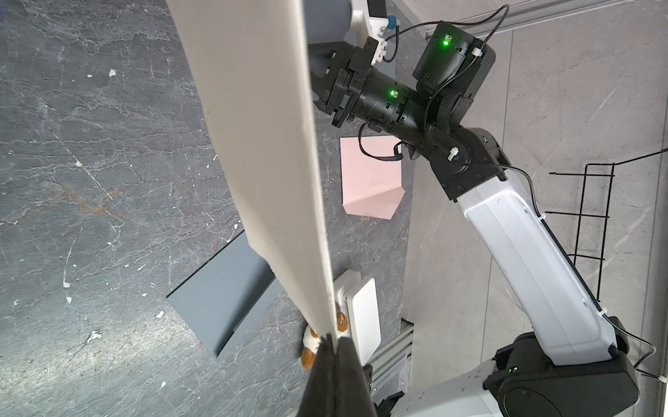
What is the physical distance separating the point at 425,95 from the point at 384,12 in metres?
0.111

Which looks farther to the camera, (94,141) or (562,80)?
(562,80)

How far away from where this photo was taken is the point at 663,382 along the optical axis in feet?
1.621

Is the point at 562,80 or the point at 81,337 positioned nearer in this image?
the point at 81,337

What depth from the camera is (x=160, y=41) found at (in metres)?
0.268

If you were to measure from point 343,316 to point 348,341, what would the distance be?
15.98 inches

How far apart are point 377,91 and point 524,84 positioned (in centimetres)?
52.0

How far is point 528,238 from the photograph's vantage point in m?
0.286

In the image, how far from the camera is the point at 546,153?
61.2cm

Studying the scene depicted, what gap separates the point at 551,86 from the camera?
1.985 ft

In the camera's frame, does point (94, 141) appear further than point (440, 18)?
No

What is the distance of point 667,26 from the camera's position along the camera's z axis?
1.616 feet

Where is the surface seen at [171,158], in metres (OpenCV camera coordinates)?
(-0.165, -0.048, 0.288)

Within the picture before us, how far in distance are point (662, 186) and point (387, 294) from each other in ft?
1.769

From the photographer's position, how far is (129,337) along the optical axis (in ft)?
0.915

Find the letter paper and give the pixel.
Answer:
[256, 108]

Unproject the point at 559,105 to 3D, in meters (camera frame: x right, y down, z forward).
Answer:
(0.482, -0.206, 0.596)

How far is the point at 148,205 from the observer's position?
0.278m
